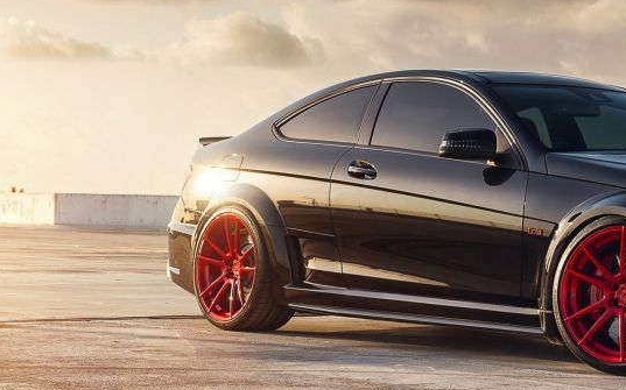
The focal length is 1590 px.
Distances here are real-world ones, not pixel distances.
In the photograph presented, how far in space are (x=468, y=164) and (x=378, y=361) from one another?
46.0 inches

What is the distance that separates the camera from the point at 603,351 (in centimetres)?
760

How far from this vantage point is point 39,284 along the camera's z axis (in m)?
13.7

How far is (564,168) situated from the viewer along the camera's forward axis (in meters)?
7.94

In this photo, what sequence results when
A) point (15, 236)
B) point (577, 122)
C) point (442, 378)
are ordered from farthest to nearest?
point (15, 236), point (577, 122), point (442, 378)

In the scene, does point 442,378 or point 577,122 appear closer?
point 442,378

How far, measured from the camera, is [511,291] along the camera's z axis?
7.99 metres

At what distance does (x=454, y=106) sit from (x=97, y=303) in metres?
3.81

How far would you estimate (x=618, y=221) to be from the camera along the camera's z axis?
753 centimetres

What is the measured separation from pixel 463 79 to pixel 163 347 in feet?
7.22

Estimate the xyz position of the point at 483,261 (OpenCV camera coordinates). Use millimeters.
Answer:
(870, 341, 8093)

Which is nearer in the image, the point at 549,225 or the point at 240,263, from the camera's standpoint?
the point at 549,225

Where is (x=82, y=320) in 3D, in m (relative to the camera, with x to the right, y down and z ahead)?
(-1.40, 0.77, 9.83)

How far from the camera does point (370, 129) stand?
8983 mm

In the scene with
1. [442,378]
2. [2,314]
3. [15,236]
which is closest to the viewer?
[442,378]

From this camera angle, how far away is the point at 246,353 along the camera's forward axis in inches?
322

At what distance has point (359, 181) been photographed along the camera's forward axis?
8786 mm

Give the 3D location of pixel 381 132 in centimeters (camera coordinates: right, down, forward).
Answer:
(39, -35, 890)

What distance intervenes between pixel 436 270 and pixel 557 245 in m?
0.80

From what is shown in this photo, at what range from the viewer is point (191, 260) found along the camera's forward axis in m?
9.86

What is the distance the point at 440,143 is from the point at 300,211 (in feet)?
3.39

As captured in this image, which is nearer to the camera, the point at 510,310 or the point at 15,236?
the point at 510,310

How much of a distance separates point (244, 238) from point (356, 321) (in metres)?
1.26
